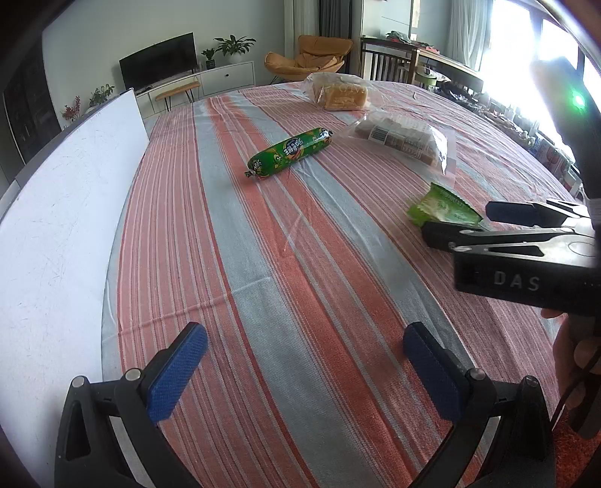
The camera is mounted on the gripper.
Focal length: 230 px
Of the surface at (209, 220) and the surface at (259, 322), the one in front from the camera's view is the surface at (259, 322).
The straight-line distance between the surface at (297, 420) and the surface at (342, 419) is 2.0 centimetres.
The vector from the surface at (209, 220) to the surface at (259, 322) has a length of 8.9 centimetres.
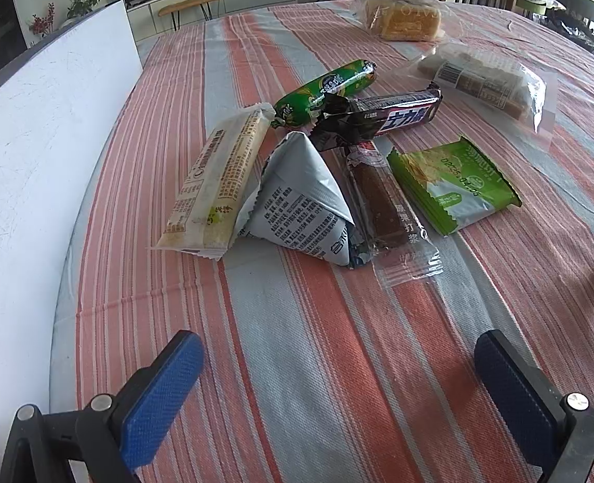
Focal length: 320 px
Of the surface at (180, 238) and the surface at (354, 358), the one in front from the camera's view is the surface at (354, 358).
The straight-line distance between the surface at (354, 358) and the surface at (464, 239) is 7.4 centimetres.
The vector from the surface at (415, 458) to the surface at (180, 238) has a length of 12.4 centimetres.
